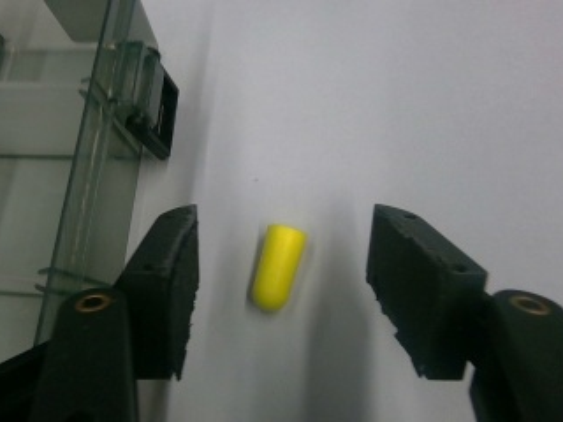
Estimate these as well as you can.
[request] What would you say the width of the loose plug is? Measure in cm.
[reply] 1.1 cm.
[request] What's the end-to-end length of the loose plug? Measure in cm.
[reply] 2.5 cm.
[request] Which is nearer to the camera, would you say: the loose plug or the table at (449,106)?
[reply] The loose plug.
